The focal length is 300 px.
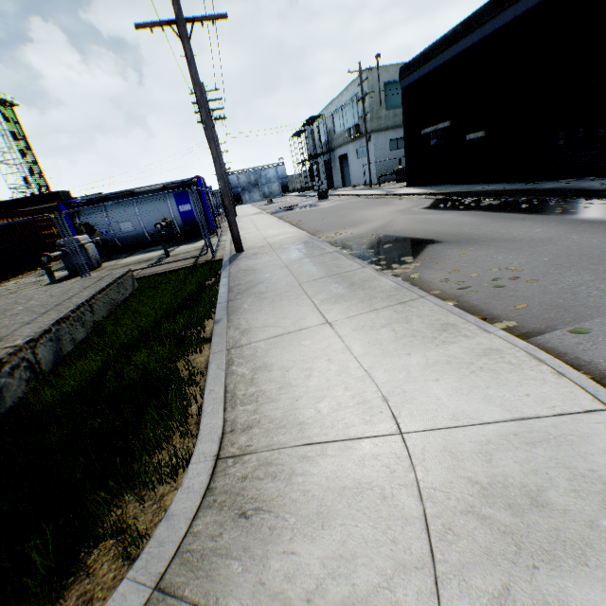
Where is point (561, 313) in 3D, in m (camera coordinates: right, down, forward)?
(2.97, 0.12, 3.47)

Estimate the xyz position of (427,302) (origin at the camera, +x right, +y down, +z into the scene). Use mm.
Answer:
(1612, -6, 3922)

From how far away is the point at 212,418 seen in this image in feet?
8.54

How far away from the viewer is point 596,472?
1638mm

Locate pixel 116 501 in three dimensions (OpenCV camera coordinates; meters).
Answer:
(-1.31, 1.40, 2.14)

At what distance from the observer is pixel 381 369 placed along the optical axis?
110 inches

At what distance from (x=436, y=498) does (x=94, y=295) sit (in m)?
6.28

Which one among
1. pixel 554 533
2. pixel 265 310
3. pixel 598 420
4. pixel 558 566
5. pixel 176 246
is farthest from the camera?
pixel 176 246

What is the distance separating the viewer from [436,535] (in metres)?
1.50

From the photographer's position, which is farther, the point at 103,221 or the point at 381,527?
the point at 103,221

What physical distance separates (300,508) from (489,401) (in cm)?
153

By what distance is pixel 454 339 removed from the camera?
3.04 metres

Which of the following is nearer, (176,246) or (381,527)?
(381,527)

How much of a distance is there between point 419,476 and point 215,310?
178 inches

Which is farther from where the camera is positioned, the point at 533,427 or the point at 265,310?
the point at 265,310

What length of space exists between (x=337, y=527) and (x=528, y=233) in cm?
739

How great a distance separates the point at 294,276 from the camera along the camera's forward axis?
6.16m

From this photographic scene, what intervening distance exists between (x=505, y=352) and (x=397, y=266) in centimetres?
359

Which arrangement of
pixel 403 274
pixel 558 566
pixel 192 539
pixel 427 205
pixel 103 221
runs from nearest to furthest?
pixel 558 566 → pixel 192 539 → pixel 403 274 → pixel 427 205 → pixel 103 221

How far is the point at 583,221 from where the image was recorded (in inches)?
264

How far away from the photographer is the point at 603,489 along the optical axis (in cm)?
155

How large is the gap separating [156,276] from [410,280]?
736 cm

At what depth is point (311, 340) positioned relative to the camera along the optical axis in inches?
140
